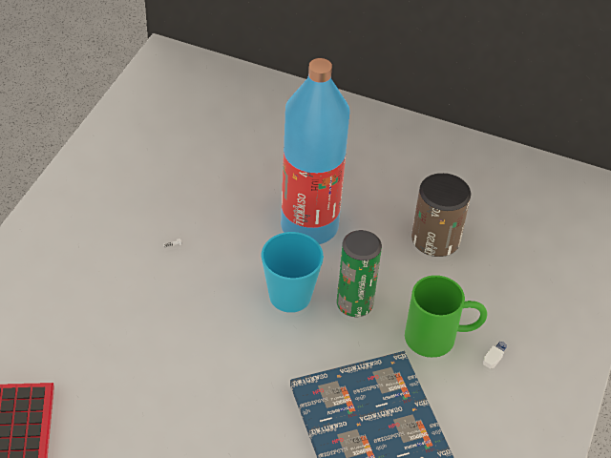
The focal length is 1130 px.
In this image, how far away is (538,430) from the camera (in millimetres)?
1491

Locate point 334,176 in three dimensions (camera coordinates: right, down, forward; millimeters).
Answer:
(41, -74, 1588)

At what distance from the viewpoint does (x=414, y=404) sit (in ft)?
4.898

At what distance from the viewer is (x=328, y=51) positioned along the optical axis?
73.48 inches

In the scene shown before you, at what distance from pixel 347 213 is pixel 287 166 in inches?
7.04

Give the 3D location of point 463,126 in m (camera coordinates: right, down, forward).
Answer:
(0.261, -0.169, 1.870)

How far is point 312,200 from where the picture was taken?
1.612 meters

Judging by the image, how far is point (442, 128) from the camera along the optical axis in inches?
73.41

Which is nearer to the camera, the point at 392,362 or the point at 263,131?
the point at 392,362

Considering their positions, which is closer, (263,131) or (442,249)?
(442,249)

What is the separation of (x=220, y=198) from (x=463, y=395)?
48.8 cm

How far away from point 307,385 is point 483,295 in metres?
0.308

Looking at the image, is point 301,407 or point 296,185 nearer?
point 301,407

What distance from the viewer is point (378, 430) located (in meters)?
1.464

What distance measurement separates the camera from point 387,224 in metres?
1.719

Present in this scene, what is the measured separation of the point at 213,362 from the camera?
5.054ft

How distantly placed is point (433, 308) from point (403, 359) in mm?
94

